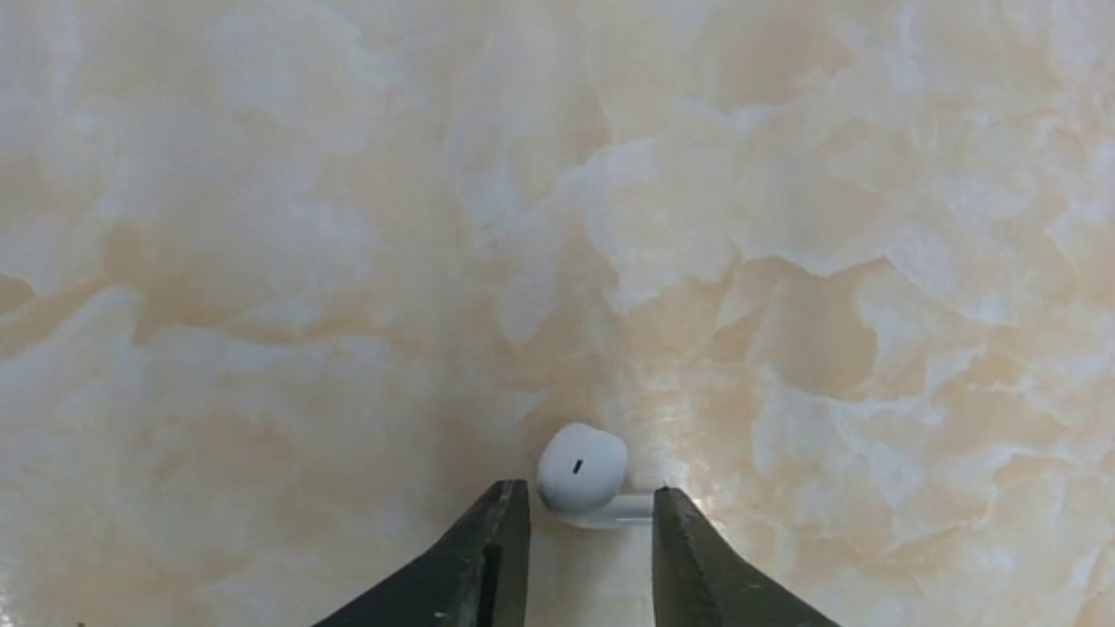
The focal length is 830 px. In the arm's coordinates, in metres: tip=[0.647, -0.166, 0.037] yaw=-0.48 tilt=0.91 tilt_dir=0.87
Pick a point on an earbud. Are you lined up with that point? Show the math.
Earbud: at (578, 471)
Going straight down, the gripper lands at: (575, 503)
Offset right in the image ≈ 0.000 m
Offset up in the image ≈ 0.006 m
Image right, in the arm's axes = (cos(yaw), sin(yaw)) = (cos(-0.48), sin(-0.48)) = (0.887, -0.462)
Image up, in the arm's axes = (-sin(yaw), cos(yaw)) = (0.462, 0.887)
Move = offset right × image right + offset up × image up = 0.000 × (0.887, -0.462) + 0.006 × (0.462, 0.887) = (0.003, 0.005) m
Target = tip + move = (0.647, -0.166) + (0.003, 0.005) = (0.650, -0.161) m
Distance to move = √(0.003² + 0.005²) = 0.006 m
Lined up (within 0.02 m)? 0.006 < 0.02, so yes
